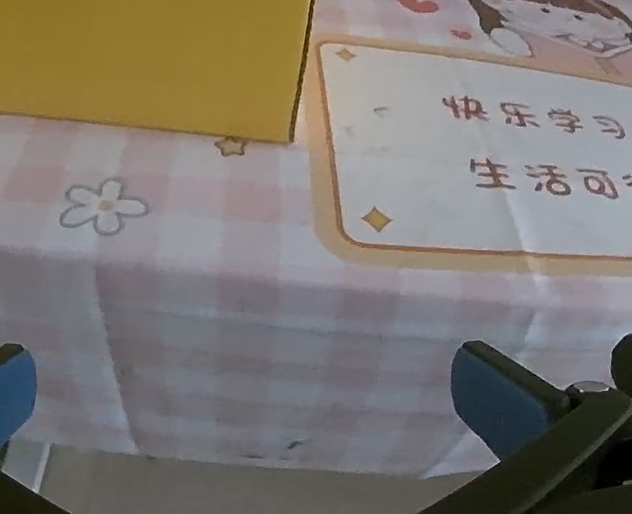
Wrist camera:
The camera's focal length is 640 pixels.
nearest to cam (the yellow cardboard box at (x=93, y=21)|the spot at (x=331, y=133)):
yellow cardboard box at (x=93, y=21)
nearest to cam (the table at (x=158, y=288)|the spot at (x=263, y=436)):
table at (x=158, y=288)
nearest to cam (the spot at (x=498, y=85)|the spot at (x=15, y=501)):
spot at (x=15, y=501)
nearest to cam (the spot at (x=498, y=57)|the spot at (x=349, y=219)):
spot at (x=349, y=219)
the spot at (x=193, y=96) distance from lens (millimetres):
307
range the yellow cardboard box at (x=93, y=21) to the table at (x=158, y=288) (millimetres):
129
